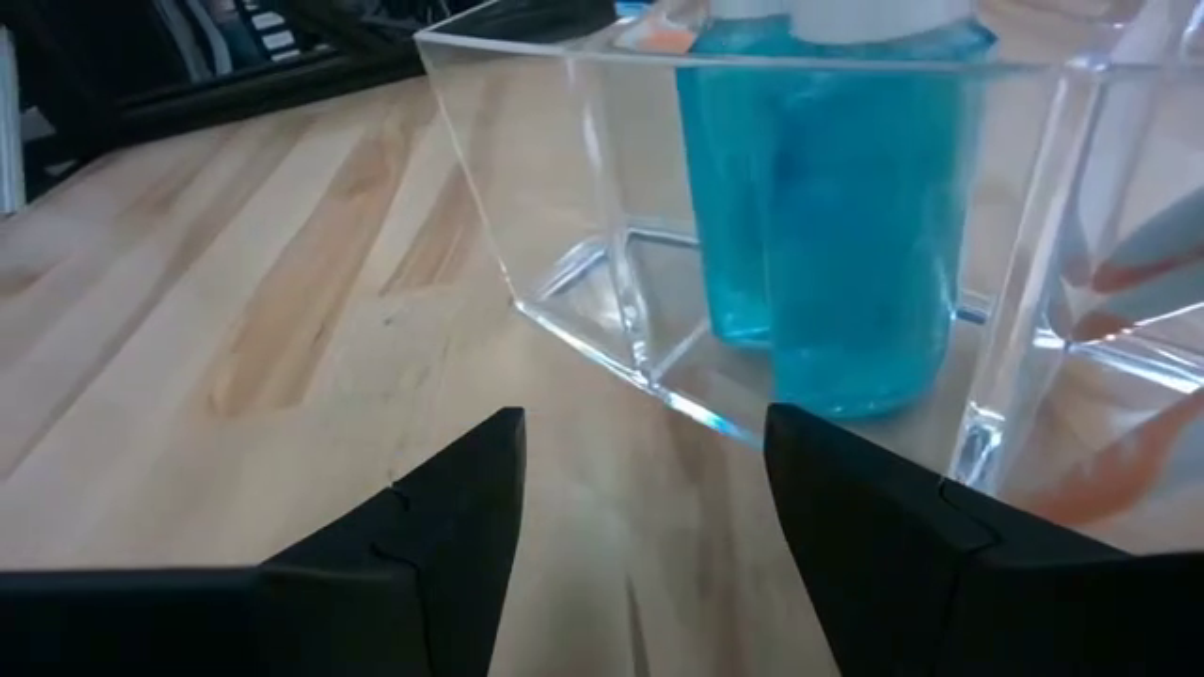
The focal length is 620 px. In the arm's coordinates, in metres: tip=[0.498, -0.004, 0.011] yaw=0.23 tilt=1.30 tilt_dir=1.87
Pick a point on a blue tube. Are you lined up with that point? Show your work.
Blue tube: pixel (826, 245)
Going straight down, the gripper lands at: (677, 516)
Gap right in the picture ~ 0.037 m
Gap up in the picture ~ 0.020 m
Picture right, in the arm's axes = (cos(yaw), sin(yaw)) = (cos(0.23), sin(0.23)) = (0.974, 0.228)
Picture up, in the arm's axes = (-sin(yaw), cos(yaw)) = (-0.228, 0.974)
Move = gap right * picture right + gap up * picture up = 0.037 * (0.974, 0.228) + 0.020 * (-0.228, 0.974) = (0.031, 0.028) m
Goal = tip + move = (0.498, -0.004) + (0.031, 0.028) = (0.529, 0.024) m
Distance to move = sqrt(0.031**2 + 0.028**2) = 0.042 m
Lined up (within 0.02 m)? 0.042 >= 0.02, so no
